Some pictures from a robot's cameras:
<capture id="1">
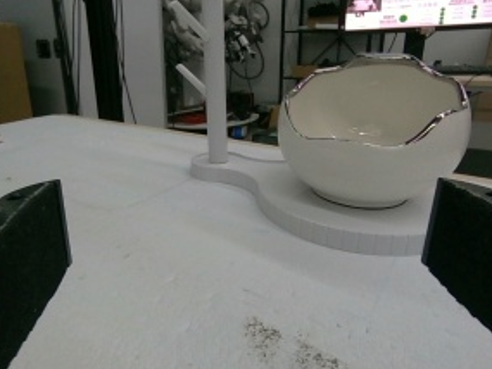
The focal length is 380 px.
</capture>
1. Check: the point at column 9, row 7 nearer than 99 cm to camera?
No.
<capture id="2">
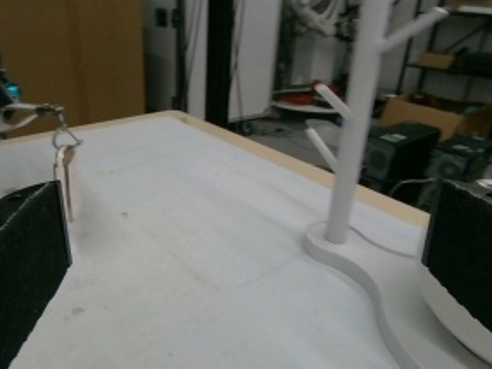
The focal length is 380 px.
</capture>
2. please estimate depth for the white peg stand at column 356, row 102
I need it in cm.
31
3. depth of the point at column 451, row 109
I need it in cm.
267
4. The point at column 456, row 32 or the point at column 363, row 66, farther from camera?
point at column 456, row 32
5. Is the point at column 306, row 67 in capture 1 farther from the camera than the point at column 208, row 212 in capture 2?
Yes.
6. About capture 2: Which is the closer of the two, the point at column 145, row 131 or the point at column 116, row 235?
point at column 116, row 235
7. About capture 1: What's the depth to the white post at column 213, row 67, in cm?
35
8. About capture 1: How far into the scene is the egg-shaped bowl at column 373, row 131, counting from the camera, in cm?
33
